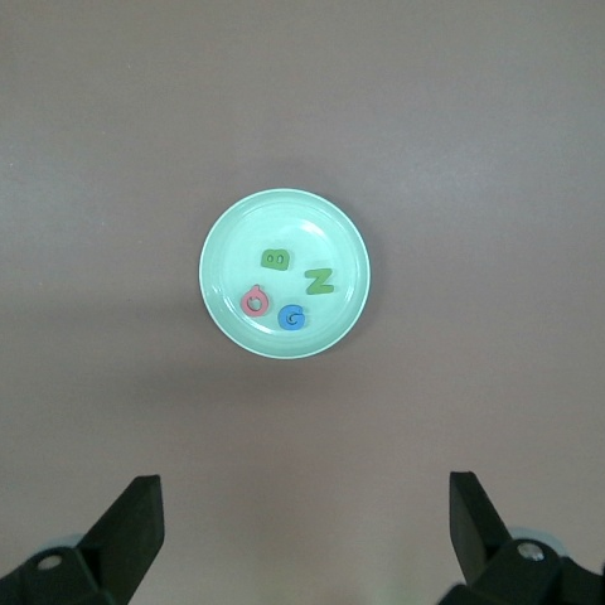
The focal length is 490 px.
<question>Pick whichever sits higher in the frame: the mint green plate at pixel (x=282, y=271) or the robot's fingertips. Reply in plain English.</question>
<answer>In the frame, the mint green plate at pixel (x=282, y=271) appears higher than the robot's fingertips.</answer>
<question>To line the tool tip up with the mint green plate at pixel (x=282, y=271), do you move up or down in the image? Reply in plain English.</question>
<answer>To aim directly at the mint green plate, the end effector must shift, in its own camera frame, up.</answer>
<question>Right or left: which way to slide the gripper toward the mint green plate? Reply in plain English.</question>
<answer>Relative to the gripper, the mint green plate is on the left.</answer>
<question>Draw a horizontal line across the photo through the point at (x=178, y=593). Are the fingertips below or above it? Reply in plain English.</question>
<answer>The fingertips appear above the point at (x=178, y=593) in the photo.</answer>
